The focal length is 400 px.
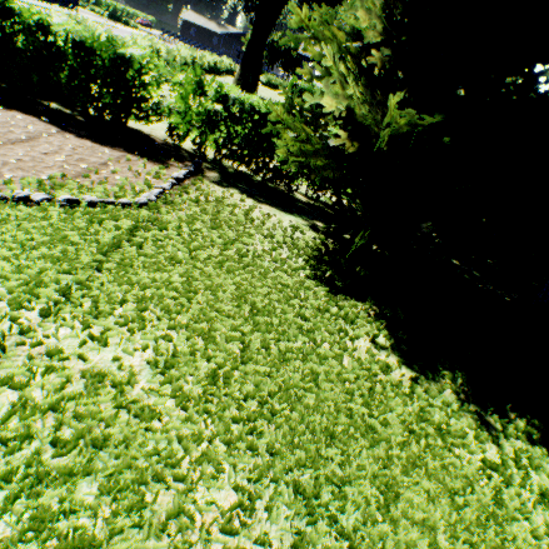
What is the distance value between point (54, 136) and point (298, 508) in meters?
7.46

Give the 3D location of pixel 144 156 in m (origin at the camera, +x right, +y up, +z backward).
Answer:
(-2.63, 2.45, -8.20)

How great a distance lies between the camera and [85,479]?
2596 mm

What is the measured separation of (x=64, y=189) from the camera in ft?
18.5

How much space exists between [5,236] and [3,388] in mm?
2037

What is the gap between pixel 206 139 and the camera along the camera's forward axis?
9.36m

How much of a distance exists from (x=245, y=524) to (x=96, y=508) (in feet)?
2.88

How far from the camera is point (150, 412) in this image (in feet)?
10.1

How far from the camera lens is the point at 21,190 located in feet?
16.5

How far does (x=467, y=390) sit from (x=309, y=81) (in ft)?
17.5

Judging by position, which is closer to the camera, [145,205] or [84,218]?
[84,218]

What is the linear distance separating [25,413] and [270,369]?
1959 mm

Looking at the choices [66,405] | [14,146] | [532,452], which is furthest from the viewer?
[14,146]

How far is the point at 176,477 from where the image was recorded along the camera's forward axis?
2768 millimetres

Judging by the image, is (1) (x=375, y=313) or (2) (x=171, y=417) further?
(1) (x=375, y=313)

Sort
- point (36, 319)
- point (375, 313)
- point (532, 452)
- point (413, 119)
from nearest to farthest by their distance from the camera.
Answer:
point (36, 319) < point (532, 452) < point (413, 119) < point (375, 313)

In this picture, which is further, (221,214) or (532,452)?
(221,214)

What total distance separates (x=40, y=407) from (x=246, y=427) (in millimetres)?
1423

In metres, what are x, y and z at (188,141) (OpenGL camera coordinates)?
(-2.25, 3.56, -10.50)

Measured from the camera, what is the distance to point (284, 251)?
6477 millimetres

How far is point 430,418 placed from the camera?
13.3 feet

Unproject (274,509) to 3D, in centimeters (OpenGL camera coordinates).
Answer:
(2, -151, -277)

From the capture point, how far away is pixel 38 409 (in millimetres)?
2812
